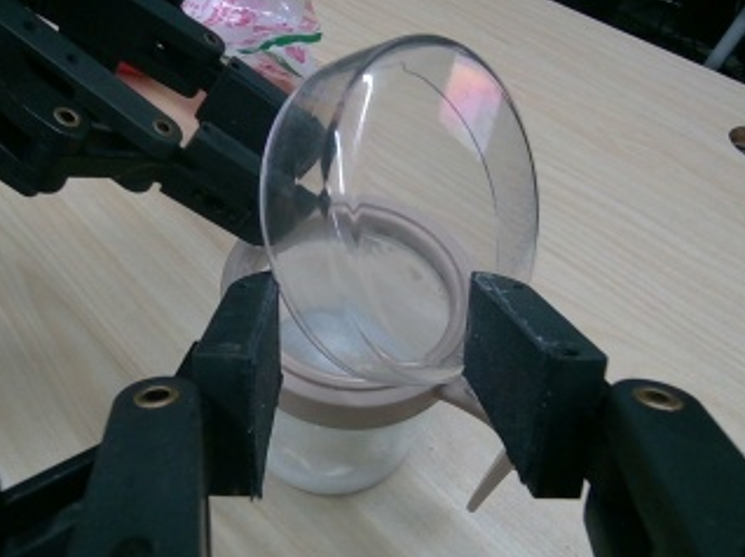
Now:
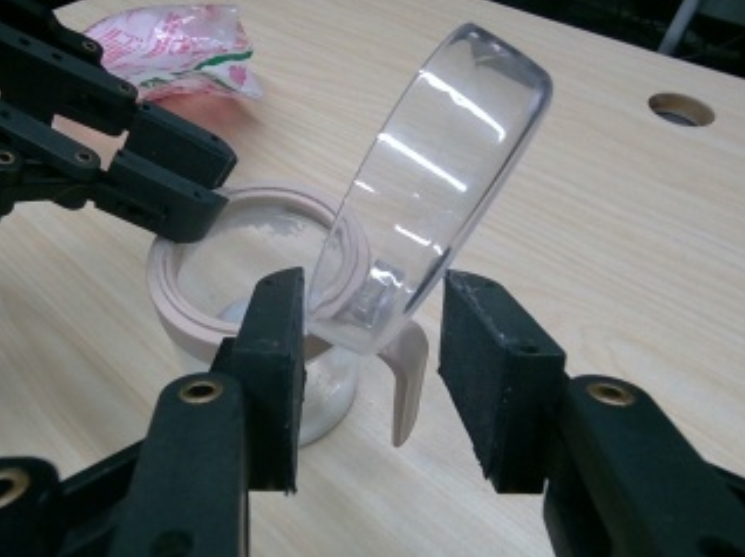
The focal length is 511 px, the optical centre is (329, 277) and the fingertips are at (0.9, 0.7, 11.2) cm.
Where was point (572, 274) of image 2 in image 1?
[651, 322]
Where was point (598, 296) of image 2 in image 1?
[678, 349]
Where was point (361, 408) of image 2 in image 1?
[422, 453]
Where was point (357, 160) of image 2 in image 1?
[418, 165]
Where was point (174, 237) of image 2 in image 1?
[248, 237]
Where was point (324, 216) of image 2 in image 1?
[418, 244]
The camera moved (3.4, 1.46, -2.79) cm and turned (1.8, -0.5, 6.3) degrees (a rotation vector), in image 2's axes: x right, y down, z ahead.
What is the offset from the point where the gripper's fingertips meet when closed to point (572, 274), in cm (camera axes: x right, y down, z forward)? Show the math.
Match in image 1: (651, 322)
Lens distortion: small
With the camera's turn undone = (651, 322) rotated by (-1.8, 0.5, -6.3) degrees = (662, 302)
Disparity in x = 662 - 572 = 90 px
Pixels from centre = 662 - 329 = 333 px
Depth = (focal length * move right - pixels from centre * move ahead) / disparity = (511 * 3.4 - 333 * (-2.79)) / 90 = (1737.4 - (-929.07)) / 90 = 2666.47 / 90 = 29.6 cm
Right of the camera = (x - centre x) * depth / focal length = (572 - 329) * 29.6 / 511 = 14.1 cm
Down from the camera = (y - centre y) * depth / focal length = (274 - 277) * 29.6 / 511 = -0.2 cm
Offset = (right, down, depth) - fingertips = (14.1, -0.2, 29.6) - (0.9, 0.7, 11.2) = (13.2, -0.9, 18.4) cm
Between the fingers? no
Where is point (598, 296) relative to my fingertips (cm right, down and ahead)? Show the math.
Match in image 1: (678, 349)
Lens distortion: small
With the camera's turn undone = (678, 349) rotated by (-1.8, 0.5, -6.3) degrees = (693, 326)
Disparity in x = 693 - 598 = 95 px
Pixels from centre = 693 - 329 = 364 px
Depth = (focal length * move right - pixels from centre * move ahead) / disparity = (511 * 3.4 - 364 * (-2.79)) / 95 = (1737.4 - (-1015.56)) / 95 = 2752.96 / 95 = 29.0 cm
Right of the camera = (x - centre x) * depth / focal length = (598 - 329) * 29.0 / 511 = 15.3 cm
Down from the camera = (y - centre y) * depth / focal length = (296 - 277) * 29.0 / 511 = 1.1 cm
Offset = (right, down, depth) - fingertips = (15.3, 1.1, 29.0) - (0.9, 0.7, 11.2) = (14.4, 0.4, 17.8) cm
Between the fingers? no
